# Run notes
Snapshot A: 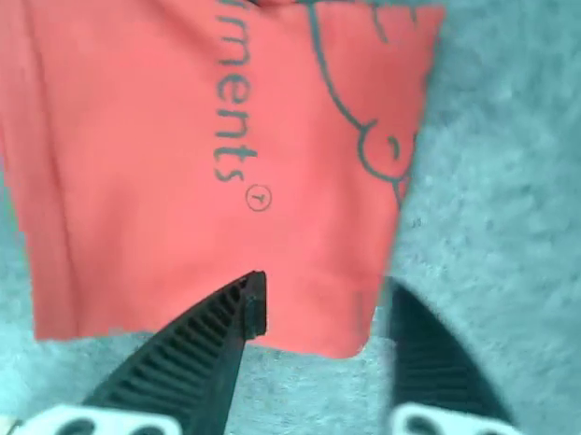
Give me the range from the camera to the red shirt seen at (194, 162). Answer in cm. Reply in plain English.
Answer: I'd say 18.7 cm.
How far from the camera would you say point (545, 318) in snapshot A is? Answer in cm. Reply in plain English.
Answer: It's about 21.6 cm away.
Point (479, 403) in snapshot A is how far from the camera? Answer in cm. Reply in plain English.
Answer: Depth: 7.9 cm.
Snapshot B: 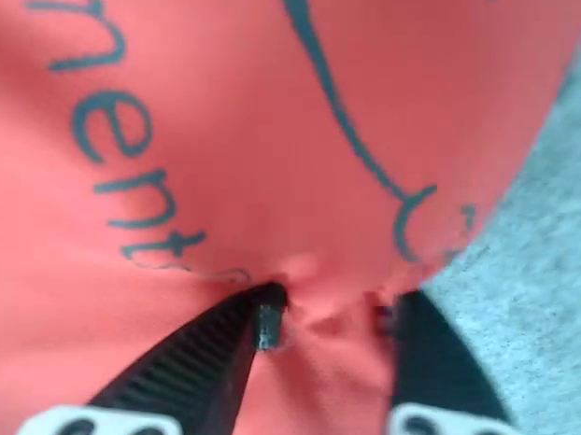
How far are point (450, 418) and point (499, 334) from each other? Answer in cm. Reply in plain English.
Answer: ~7.4 cm
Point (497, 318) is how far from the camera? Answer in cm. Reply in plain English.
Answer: It's roughly 13.2 cm from the lens.
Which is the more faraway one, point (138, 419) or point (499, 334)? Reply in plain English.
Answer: Point (499, 334) is the more distant one.
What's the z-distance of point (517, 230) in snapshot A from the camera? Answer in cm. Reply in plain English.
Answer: Point (517, 230) in snapshot A sits about 19.7 cm away.
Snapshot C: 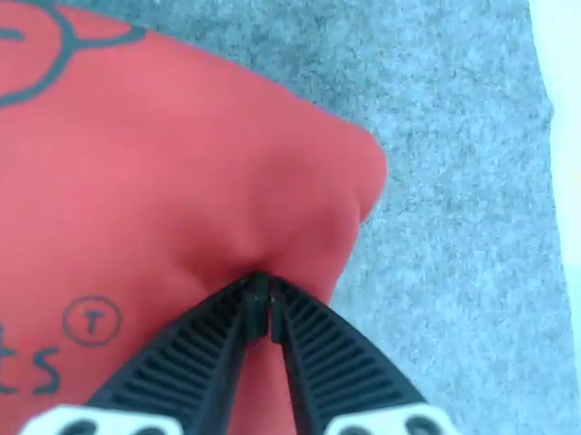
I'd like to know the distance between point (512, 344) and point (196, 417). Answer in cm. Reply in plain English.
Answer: My estimate is 22.5 cm.
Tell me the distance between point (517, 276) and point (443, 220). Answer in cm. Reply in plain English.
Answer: Around 6.5 cm, point to point.
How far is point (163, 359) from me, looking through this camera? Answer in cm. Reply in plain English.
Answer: Its depth is about 9.2 cm.
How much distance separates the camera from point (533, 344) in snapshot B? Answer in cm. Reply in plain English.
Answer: That's 14.4 cm.
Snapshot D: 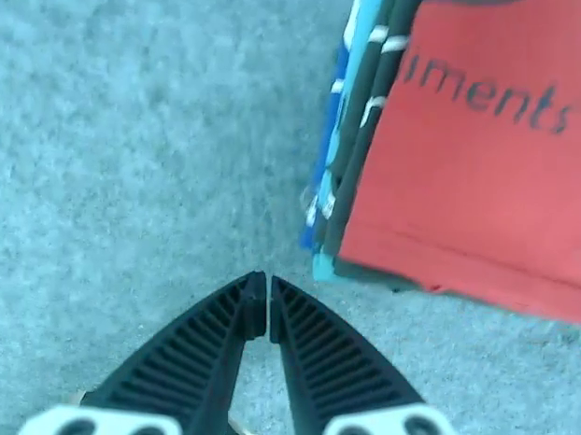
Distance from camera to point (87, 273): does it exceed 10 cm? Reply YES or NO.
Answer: YES.
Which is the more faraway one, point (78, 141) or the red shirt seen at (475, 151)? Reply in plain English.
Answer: Farther: point (78, 141)
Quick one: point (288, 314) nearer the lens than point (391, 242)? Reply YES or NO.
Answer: YES.
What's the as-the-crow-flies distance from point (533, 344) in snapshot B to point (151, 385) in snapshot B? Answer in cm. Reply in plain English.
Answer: About 12.6 cm.
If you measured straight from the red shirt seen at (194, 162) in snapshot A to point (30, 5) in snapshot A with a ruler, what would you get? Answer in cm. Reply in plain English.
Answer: approx 8.8 cm
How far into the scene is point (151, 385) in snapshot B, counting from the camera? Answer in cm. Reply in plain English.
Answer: Point (151, 385) in snapshot B sits about 8.6 cm away.
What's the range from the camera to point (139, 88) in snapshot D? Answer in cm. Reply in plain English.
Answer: 22.5 cm.
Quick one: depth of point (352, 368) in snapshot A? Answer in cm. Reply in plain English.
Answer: Roughly 23.4 cm from the viewpoint.
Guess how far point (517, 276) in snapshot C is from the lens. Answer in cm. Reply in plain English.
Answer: Maybe 24.5 cm.
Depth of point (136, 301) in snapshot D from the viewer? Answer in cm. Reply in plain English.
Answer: I'd estimate 25.6 cm.
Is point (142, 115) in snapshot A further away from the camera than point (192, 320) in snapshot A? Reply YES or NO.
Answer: YES.
